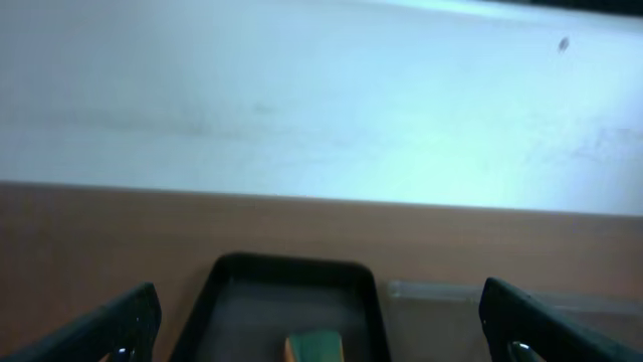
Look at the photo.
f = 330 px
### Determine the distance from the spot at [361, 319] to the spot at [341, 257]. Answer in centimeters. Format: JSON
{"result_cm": 12.0}

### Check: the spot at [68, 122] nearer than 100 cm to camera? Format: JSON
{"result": true}

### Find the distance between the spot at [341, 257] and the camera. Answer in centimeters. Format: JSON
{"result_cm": 48.2}

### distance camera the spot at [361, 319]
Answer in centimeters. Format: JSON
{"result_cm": 37.2}

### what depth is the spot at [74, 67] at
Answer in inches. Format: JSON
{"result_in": 21.5}

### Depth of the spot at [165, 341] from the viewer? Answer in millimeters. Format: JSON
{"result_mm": 322}

